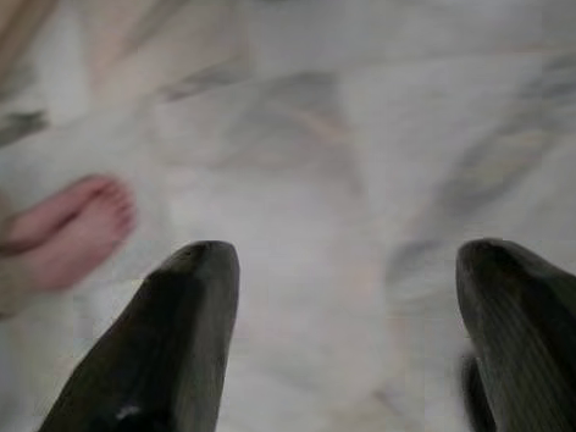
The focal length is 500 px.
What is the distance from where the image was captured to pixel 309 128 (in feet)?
2.623

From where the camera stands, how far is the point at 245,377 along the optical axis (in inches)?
29.36

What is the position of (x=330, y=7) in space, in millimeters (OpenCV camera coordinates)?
(70, -351, 830)

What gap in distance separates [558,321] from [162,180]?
0.837 m

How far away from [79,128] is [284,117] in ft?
1.318

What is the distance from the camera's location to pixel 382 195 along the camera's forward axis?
73.1 centimetres

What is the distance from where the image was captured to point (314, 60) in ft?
2.688

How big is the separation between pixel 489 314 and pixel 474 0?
0.844 metres

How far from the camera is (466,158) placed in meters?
0.714

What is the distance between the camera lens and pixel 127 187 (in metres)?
0.880

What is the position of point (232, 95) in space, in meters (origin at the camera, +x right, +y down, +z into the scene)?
(-0.095, -0.204, 0.843)

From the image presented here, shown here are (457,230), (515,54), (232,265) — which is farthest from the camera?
(515,54)

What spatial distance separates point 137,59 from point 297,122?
0.336 meters

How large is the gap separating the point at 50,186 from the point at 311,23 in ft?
1.859

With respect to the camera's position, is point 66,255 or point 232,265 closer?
point 232,265

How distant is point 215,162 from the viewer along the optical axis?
83.3 cm

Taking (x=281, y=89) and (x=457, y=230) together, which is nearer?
(x=457, y=230)

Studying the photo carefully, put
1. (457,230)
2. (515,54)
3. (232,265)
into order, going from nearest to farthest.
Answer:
(232,265), (457,230), (515,54)

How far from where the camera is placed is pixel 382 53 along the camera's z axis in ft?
2.624

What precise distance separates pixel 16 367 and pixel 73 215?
315 millimetres

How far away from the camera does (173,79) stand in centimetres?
88.1

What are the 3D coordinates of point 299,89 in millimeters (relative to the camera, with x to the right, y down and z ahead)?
(18, -209, 816)
